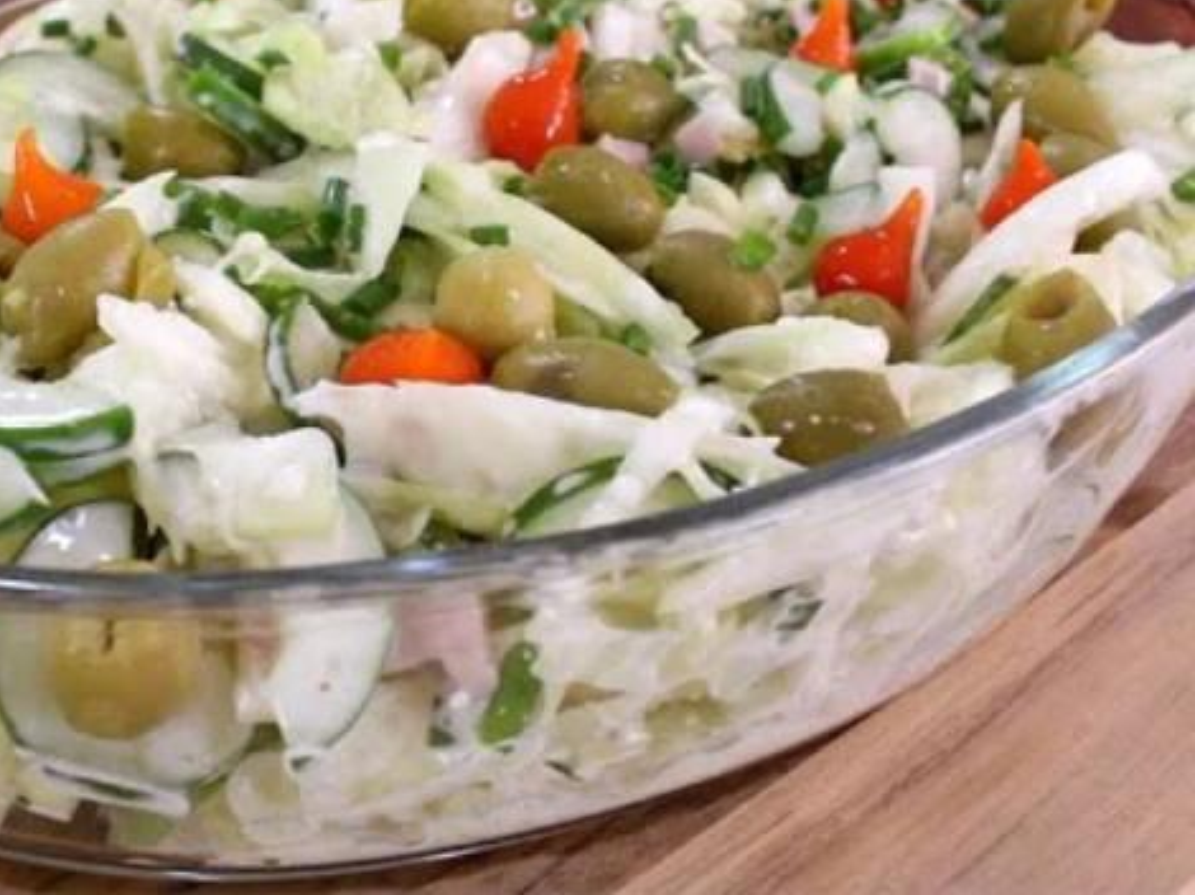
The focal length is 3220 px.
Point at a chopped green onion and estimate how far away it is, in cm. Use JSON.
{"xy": [242, 115], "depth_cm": 54.4}
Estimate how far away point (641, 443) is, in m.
0.438
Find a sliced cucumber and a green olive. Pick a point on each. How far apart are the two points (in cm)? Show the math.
Sliced cucumber: pixel (92, 756), depth: about 42.0 cm
Green olive: pixel (588, 375), depth: about 45.5 cm
Difference across the image: about 8.3 cm
Depth difference = 45.5 - 42.0 = 3.5 cm
Straight-line distance = sqrt(difference across the image^2 + depth difference^2) = sqrt(8.3^2 + 3.5^2) = 9.0 cm
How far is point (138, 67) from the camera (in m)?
0.589
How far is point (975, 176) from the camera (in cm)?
55.1
